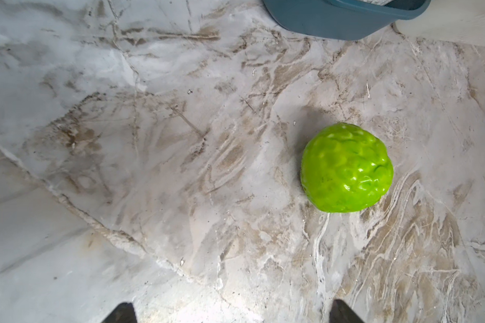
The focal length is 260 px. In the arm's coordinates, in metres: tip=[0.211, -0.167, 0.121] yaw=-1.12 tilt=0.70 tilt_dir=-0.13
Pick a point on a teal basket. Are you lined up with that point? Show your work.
Teal basket: pixel (305, 6)
Where the gripper would land, going straight down: (173, 254)
Offset right in the picture: about 0.092 m
Offset up in the picture: about 0.181 m
Picture right, in the arm's axes = (cos(yaw), sin(yaw)) = (cos(-1.12), sin(-1.12)) = (0.436, -0.900)
Picture up, in the arm's axes = (-sin(yaw), cos(yaw)) = (0.900, 0.436)
Move = offset right * picture right + offset up * picture up = 0.092 * (0.436, -0.900) + 0.181 * (0.900, 0.436) = (0.203, -0.004) m
Goal = tip + move = (0.211, -0.167) + (0.203, -0.004) = (0.414, -0.171) m
Distance to move = sqrt(0.203^2 + (-0.004)^2) = 0.203 m
Lined up (within 0.02 m)? 0.203 >= 0.02, so no
